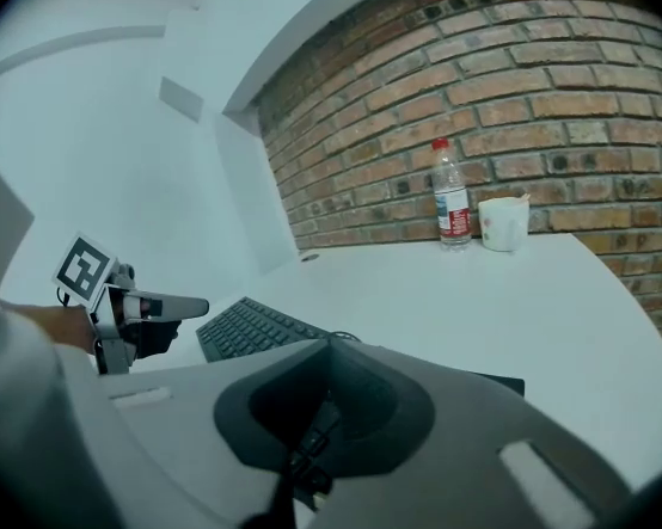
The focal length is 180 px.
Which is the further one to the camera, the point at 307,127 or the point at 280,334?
the point at 307,127

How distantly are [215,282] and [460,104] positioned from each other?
95.1cm

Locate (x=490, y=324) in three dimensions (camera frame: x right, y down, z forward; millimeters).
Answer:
(176, 69, 158)

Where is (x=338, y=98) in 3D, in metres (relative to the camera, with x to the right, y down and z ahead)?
(0.021, -0.465, 0.392)

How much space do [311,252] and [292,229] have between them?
0.158m

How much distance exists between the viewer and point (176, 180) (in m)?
0.536

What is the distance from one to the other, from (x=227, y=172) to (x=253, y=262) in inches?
14.28

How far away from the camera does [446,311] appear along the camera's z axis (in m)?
0.205

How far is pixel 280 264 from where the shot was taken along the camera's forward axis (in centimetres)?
75.0

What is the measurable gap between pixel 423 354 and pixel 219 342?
10.97 inches

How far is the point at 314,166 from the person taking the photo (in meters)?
0.548

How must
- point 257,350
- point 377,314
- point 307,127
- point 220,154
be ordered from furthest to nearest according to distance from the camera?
point 220,154 → point 307,127 → point 377,314 → point 257,350

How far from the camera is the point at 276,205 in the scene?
72.1 centimetres

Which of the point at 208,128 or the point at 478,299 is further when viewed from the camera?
the point at 208,128

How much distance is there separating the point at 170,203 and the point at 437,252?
2.901 ft

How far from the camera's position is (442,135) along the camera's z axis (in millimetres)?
300

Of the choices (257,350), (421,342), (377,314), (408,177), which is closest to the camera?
(421,342)

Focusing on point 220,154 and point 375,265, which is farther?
point 220,154

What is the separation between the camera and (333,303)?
31.0 centimetres

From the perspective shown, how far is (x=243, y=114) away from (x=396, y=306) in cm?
89.0

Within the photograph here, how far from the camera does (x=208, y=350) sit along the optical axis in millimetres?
231

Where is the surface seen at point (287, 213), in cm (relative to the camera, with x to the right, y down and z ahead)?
(-18.5, -21.6, 73.3)

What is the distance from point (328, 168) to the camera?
52.1 centimetres
